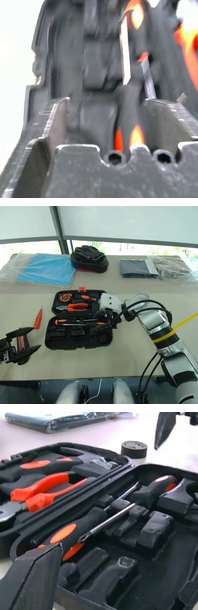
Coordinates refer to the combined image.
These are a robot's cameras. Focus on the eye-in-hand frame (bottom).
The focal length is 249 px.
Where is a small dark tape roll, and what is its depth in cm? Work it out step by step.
Pixel: (133, 449)
Endpoints: (121, 449), (146, 449)
Apparent size = 146 - 121 = 25 px
True size ≈ 4.7 cm
Distance = focal length × true size / apparent size = 249 × 4.7 / 25 = 46.8 cm
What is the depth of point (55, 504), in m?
0.237
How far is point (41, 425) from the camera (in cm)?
54.6
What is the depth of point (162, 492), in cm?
28.7
